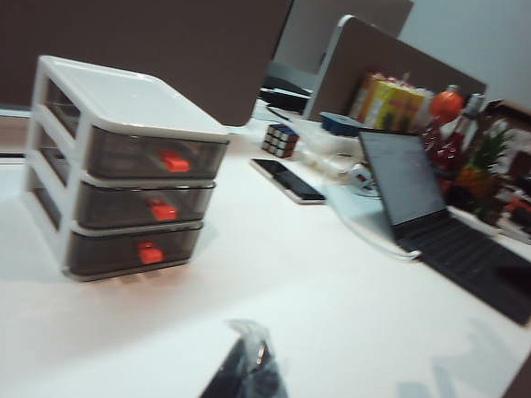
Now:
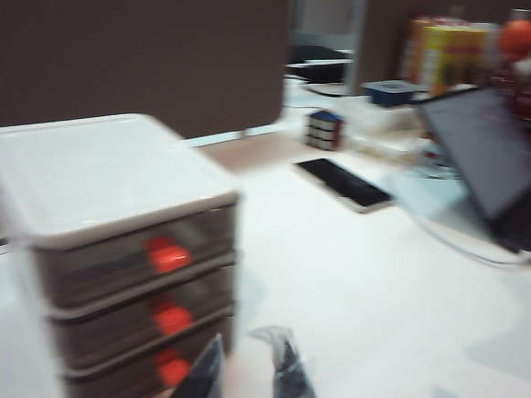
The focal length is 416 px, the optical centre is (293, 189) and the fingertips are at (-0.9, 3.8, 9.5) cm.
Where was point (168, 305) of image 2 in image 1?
[162, 202]
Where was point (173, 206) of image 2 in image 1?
[186, 131]
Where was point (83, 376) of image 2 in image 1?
[88, 236]
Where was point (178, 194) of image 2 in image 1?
[189, 125]
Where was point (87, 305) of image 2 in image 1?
[110, 180]
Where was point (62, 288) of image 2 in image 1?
[97, 162]
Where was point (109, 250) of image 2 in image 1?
[138, 145]
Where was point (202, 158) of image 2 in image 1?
[204, 113]
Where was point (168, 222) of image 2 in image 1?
[180, 140]
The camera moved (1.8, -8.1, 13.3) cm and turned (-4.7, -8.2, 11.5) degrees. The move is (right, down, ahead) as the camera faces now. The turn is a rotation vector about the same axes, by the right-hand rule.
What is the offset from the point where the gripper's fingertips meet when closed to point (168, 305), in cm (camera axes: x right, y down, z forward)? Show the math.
Same point in image 1: (162, 202)
Lens distortion: small
Without the rotation = (162, 202) rotated by (4.7, 8.2, -11.5) degrees = (226, 187)
Disparity in y = 187 - 305 = -118 px
Pixels from centre = 187 - 189 = -2 px
Depth = (focal length * move down - pixels from centre * move ahead) / disparity = (416 * (-8.1) - (-2) * 13.3) / (-118) = (-3369.6 - (-26.6)) / (-118) = -3343 / (-118) = 28.3 cm
Right of the camera = (x - centre x) * depth / focal length = (168 - 293) * 28.3 / 416 = -8.5 cm
Down from the camera = (y - centre y) * depth / focal length = (305 - 189) * 28.3 / 416 = 7.9 cm
From the fingertips = (right, down, depth) - fingertips = (-8.5, 7.9, 28.3) - (-0.9, 3.8, 9.5) = (-7.6, 4.1, 18.8) cm
Between the fingers? no
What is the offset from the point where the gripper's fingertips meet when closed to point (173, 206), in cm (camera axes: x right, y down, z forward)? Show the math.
Same point in image 1: (186, 131)
Lens distortion: small
Without the rotation = (186, 131) rotated by (4.7, 8.2, -11.5) degrees = (234, 114)
Disparity in y = 114 - 206 = -92 px
Pixels from centre = 114 - 189 = -75 px
Depth = (focal length * move down - pixels from centre * move ahead) / disparity = (416 * (-8.1) - (-75) * 13.3) / (-92) = (-3369.6 - (-997.5)) / (-92) = -2372.1 / (-92) = 25.8 cm
Right of the camera = (x - centre x) * depth / focal length = (173 - 293) * 25.8 / 416 = -7.4 cm
Down from the camera = (y - centre y) * depth / focal length = (206 - 189) * 25.8 / 416 = 1.1 cm
From the fingertips = (right, down, depth) - fingertips = (-7.4, 1.1, 25.8) - (-0.9, 3.8, 9.5) = (-6.5, -2.7, 16.3) cm
Between the fingers? no
